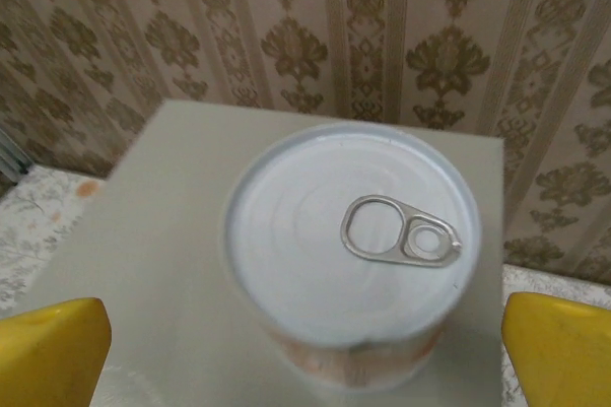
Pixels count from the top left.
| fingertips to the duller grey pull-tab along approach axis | 2 centimeters. |
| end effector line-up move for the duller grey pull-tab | 3 centimeters to the right; 0 centimeters up. |
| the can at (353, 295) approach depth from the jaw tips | 1 centimeter. |
